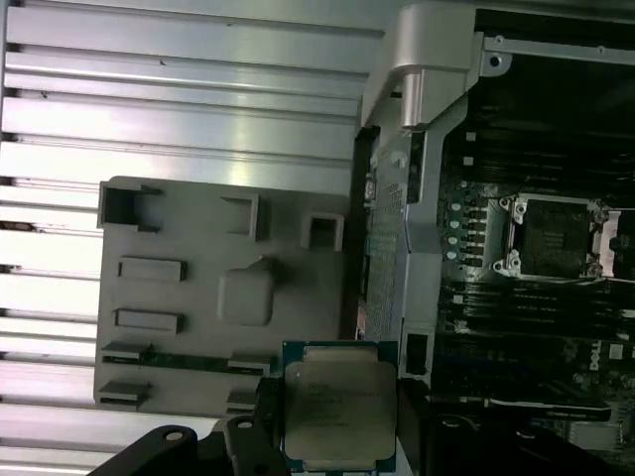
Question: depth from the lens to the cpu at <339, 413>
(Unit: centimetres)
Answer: 14.4 centimetres

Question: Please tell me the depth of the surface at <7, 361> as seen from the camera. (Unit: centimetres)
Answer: 35.5 centimetres

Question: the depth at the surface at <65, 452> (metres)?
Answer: 0.359 metres

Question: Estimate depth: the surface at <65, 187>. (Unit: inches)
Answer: 13.8 inches

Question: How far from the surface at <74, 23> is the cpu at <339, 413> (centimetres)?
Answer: 39.6 centimetres

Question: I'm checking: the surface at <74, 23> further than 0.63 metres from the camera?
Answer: no

